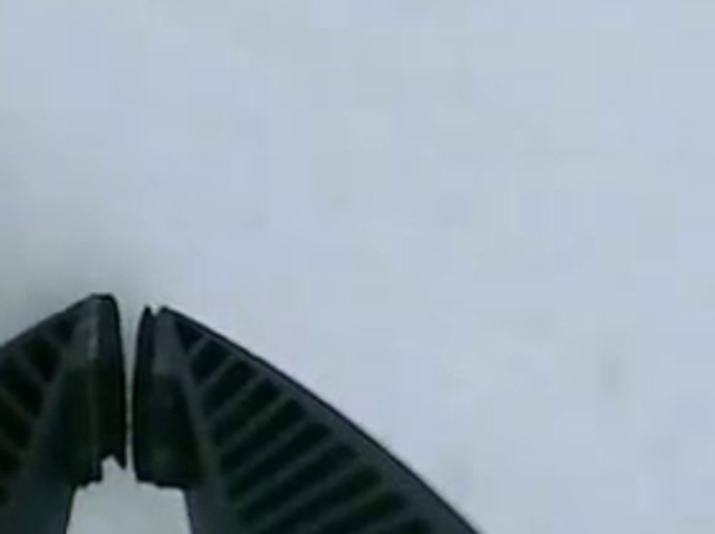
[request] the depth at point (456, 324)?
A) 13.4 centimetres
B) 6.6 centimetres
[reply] A) 13.4 centimetres
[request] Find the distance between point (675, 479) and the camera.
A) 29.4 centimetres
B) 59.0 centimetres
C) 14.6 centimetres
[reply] C) 14.6 centimetres
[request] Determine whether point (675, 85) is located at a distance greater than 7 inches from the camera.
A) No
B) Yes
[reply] A) No
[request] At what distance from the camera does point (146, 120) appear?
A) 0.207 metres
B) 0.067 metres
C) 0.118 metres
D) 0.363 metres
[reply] C) 0.118 metres
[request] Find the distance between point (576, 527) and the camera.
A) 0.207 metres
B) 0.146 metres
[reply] B) 0.146 metres
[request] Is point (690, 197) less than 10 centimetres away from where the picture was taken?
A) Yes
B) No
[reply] B) No
